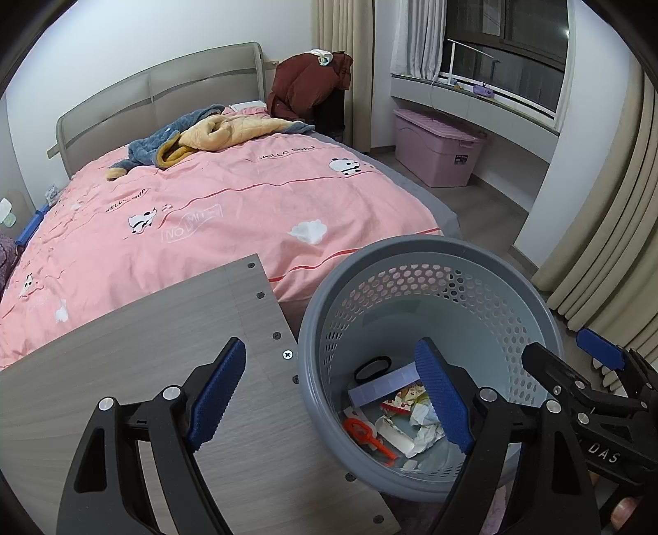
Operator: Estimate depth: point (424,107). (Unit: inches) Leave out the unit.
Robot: 64.2
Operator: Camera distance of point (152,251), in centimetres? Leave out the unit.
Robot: 39.9
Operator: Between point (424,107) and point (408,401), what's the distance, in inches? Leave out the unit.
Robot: 85.4
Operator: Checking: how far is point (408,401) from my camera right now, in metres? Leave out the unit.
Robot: 0.367
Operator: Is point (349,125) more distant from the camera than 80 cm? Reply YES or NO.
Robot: YES
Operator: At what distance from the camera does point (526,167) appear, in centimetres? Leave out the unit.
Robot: 127.5
